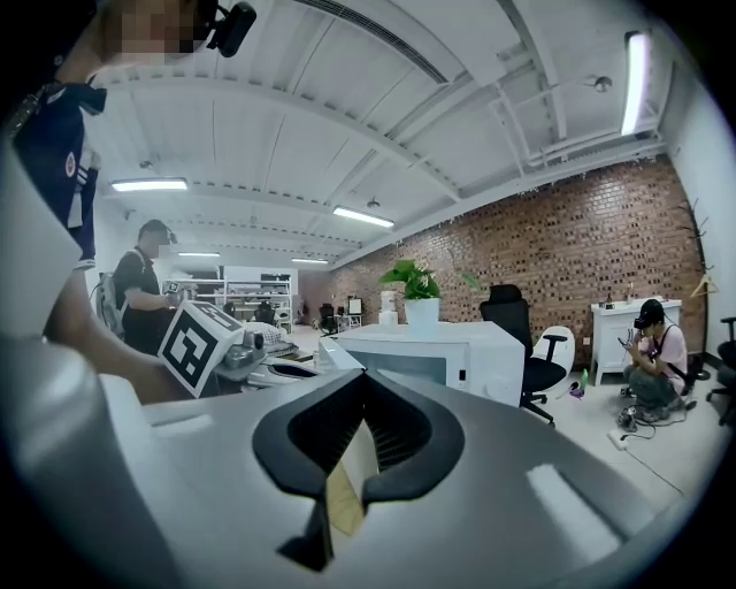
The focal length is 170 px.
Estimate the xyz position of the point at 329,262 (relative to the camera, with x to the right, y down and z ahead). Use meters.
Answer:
(-1.234, -0.906, 5.403)

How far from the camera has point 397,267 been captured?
0.45 metres

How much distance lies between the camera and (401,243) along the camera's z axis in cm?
376.2

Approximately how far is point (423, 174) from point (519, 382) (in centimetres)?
266.0

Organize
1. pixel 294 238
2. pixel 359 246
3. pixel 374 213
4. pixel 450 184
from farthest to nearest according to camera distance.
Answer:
pixel 359 246
pixel 294 238
pixel 374 213
pixel 450 184

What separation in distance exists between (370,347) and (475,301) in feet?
8.81

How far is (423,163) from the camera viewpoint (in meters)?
2.04

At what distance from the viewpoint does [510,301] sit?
52.57 inches

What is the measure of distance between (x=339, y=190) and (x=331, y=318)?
12.550 ft

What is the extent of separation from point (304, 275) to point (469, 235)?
4699 millimetres

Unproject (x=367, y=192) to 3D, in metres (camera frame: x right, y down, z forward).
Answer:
(-0.016, -1.705, 2.768)

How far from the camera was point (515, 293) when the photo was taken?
132.4cm

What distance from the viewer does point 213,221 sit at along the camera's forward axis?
294.5 cm

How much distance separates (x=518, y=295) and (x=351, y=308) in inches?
157.10

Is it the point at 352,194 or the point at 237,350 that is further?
the point at 352,194

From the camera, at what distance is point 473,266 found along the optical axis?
2.52 meters

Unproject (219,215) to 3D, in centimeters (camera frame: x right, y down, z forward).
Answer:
(-310.5, -157.6, 279.1)

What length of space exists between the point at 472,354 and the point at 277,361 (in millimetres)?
312

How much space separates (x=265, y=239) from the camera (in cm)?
428.4

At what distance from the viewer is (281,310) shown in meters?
5.01

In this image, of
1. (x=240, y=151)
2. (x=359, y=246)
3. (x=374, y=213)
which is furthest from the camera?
(x=359, y=246)

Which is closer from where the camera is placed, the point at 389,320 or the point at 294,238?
the point at 389,320

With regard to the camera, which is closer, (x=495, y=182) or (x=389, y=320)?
(x=495, y=182)
